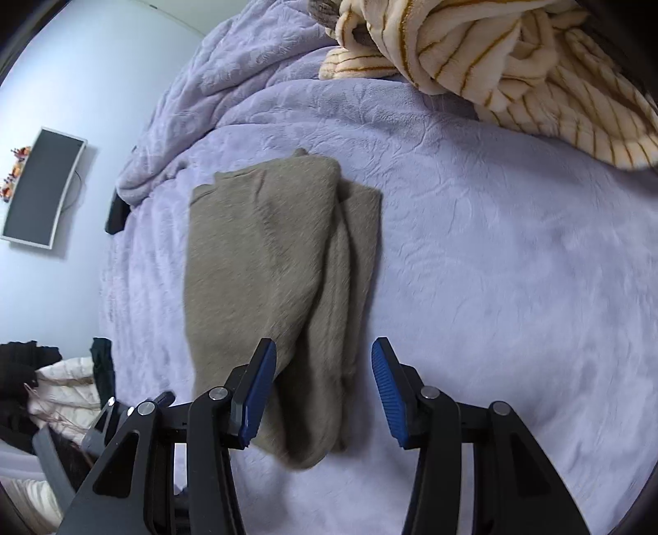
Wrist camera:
Range to pixel [251, 426]?
=> about 7.0 cm
Distance, pixel [294, 190] to pixel [527, 244]?
=> about 19.2 cm
Is pixel [527, 244] further back in the scene than pixel [483, 207]? Reply YES or NO.
=> NO
In three-dimensional space, how far apart are pixel [291, 442] and pixel [230, 98]?
=> about 52.7 cm
What's the distance from my viewpoint to pixel [230, 98]?
=> about 35.8 cm
Which has the larger depth value, pixel [291, 442] or pixel [294, 190]?
=> pixel [294, 190]
How much distance separates the camera from pixel [131, 202]?
=> about 53.4 cm
How far do you reckon pixel [131, 202] is from pixel [483, 207]?
=> about 78.0 cm
